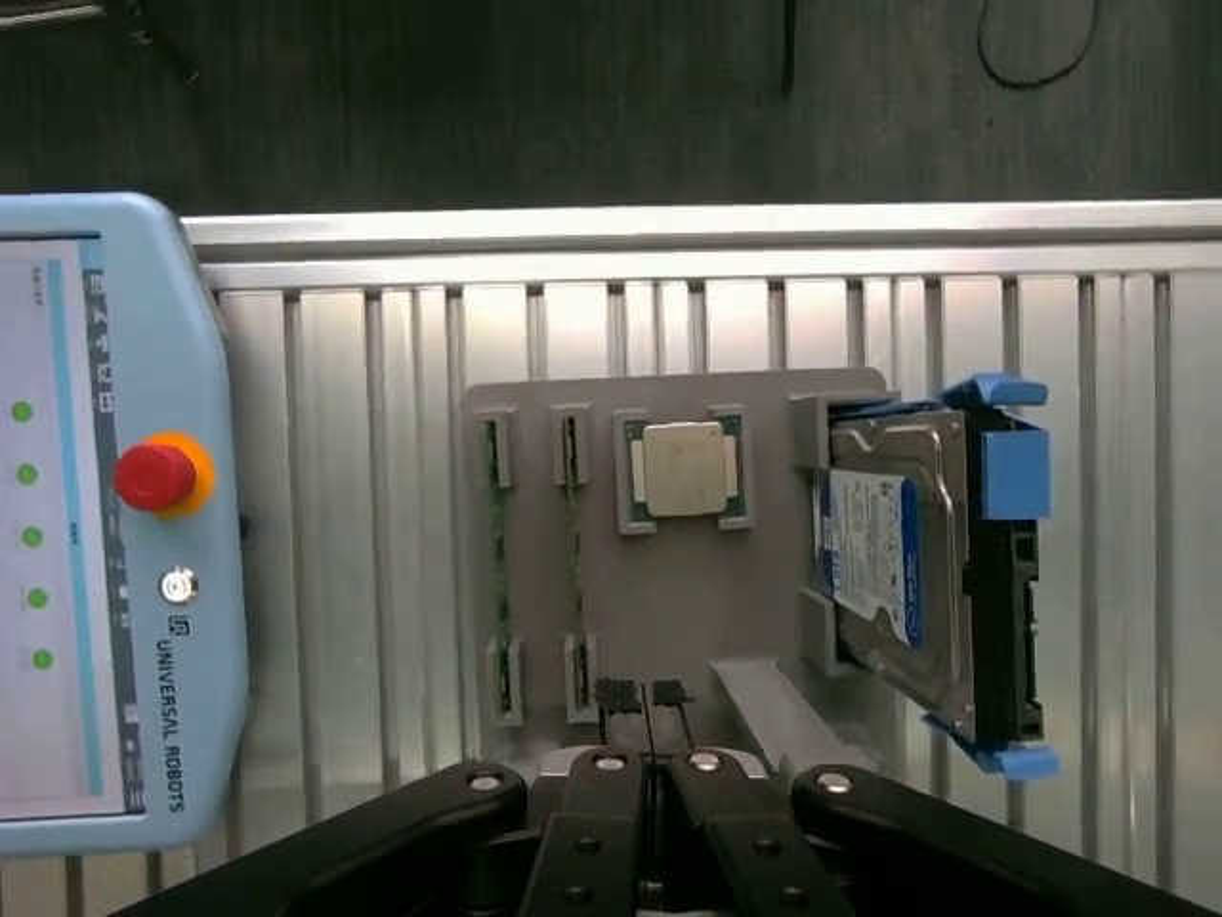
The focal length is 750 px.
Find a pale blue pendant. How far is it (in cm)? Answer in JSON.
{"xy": [115, 518], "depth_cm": 33.2}
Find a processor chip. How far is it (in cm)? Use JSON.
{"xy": [686, 469], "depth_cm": 35.4}
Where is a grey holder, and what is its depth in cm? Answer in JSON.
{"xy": [669, 595], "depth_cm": 36.8}
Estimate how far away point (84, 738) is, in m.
0.34
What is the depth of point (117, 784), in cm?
34.2
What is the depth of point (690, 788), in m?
0.10
